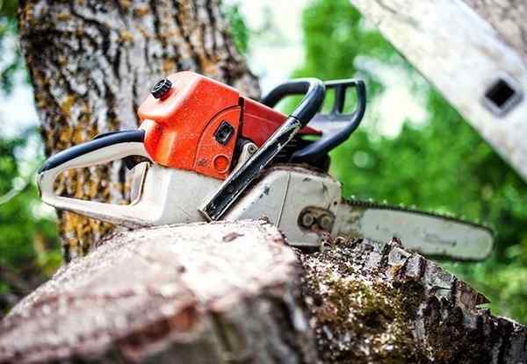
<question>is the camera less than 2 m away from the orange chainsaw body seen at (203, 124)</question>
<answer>yes</answer>
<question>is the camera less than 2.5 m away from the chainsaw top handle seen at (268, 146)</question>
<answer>yes</answer>
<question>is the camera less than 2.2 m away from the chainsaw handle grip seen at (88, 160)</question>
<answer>yes</answer>
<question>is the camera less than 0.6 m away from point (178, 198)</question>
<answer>no</answer>
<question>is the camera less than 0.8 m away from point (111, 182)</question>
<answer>no</answer>
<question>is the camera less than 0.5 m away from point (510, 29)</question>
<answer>no</answer>
